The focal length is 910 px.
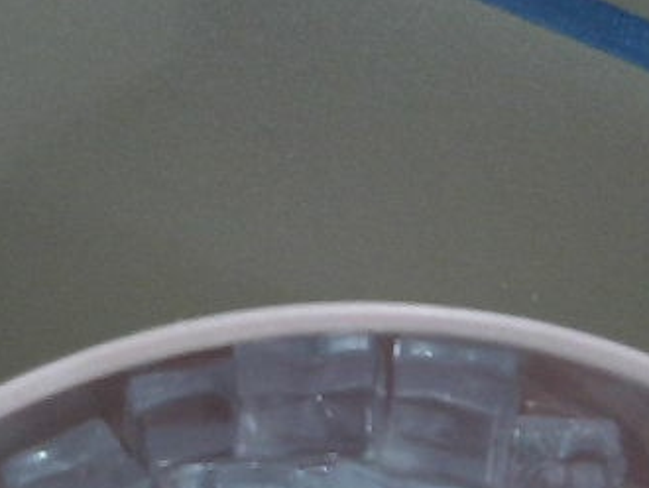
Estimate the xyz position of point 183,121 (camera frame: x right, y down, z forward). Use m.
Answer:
(-0.031, -0.027, 0.202)

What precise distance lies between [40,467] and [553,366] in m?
0.095

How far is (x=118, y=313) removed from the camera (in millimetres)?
205

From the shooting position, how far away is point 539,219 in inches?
8.30

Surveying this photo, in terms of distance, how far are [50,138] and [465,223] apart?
0.312 feet

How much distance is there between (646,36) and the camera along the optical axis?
208mm

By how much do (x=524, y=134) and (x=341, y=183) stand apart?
1.68 inches

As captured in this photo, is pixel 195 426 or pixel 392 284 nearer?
pixel 195 426

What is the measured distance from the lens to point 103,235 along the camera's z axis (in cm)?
20.3

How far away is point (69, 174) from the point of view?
0.660 feet

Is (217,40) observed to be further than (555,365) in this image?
Yes

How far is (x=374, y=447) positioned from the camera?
0.152 meters

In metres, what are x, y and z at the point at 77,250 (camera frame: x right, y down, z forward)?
(-0.056, 0.002, 0.203)

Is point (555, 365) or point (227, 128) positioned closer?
point (555, 365)

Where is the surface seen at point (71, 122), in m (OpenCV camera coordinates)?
(-0.056, -0.027, 0.200)

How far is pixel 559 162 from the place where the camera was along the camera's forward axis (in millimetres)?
210

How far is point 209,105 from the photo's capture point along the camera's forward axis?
0.202 meters

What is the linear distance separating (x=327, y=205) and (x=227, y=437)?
67mm

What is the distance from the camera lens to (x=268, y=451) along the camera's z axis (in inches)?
6.09

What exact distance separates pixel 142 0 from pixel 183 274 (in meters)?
0.061

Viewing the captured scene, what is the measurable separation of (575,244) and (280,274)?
68mm
